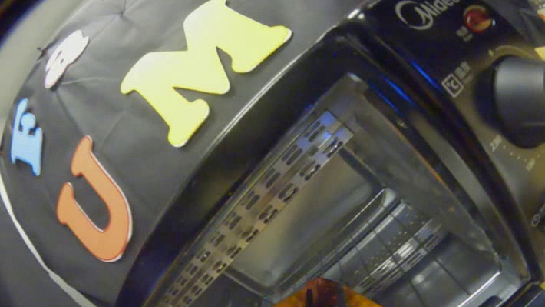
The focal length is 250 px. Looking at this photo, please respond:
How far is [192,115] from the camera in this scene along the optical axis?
0.498m

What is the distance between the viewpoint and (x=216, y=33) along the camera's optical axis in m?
0.505

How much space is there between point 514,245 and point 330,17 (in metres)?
0.572

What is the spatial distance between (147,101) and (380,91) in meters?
0.574

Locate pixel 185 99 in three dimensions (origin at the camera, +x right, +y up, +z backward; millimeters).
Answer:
(-192, 137, -503)

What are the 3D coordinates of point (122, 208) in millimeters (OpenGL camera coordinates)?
(-379, -130, -510)

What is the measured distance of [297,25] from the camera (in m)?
0.477

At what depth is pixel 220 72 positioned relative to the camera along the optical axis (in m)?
0.494

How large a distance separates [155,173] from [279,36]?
0.422m

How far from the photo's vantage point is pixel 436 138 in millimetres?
64

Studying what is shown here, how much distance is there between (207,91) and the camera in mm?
496

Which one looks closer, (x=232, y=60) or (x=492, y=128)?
(x=492, y=128)

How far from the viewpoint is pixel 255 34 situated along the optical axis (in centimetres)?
49.0

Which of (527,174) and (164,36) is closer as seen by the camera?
(527,174)

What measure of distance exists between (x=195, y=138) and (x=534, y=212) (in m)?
0.516

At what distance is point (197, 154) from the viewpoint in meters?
0.490
